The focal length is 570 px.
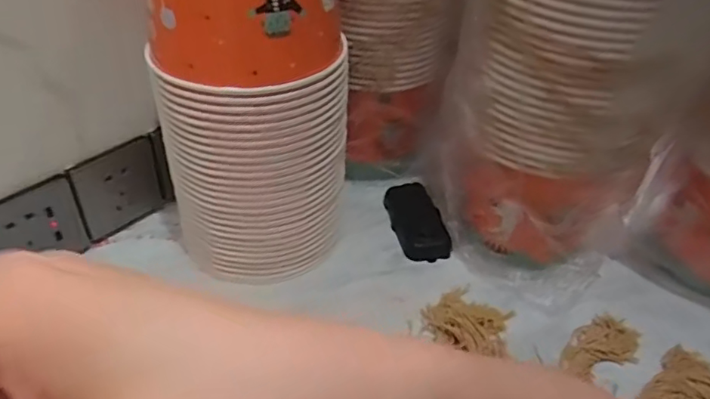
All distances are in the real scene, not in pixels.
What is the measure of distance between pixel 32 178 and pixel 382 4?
35.4cm

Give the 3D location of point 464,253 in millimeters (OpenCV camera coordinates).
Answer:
(112, 56, 591)

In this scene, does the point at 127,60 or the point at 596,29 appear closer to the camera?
the point at 596,29

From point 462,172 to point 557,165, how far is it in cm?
10.3

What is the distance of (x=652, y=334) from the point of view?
576mm

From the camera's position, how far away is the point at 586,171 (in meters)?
0.472

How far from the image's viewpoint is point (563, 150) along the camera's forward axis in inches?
18.29

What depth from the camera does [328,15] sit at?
0.437m

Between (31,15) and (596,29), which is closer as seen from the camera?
(596,29)

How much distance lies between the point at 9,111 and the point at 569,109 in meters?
0.455

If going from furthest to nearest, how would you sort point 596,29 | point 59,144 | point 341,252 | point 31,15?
point 341,252 > point 59,144 > point 31,15 > point 596,29

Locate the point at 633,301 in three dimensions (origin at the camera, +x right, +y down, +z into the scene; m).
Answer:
(0.281, 0.103, 0.580)

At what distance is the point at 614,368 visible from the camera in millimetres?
497

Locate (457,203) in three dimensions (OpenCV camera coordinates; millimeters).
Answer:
(103, 4, 580)

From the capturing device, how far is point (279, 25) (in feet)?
1.339

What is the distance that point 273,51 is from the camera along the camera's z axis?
1.368 ft

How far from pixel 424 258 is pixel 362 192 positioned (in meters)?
0.119

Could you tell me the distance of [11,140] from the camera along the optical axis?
19.13 inches

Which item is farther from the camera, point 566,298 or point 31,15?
point 566,298

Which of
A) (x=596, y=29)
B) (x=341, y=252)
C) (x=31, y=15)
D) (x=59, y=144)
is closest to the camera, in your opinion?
(x=596, y=29)

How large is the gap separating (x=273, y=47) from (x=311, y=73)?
0.043m

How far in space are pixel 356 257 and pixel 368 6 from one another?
24.8 centimetres

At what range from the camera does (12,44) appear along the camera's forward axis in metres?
0.466
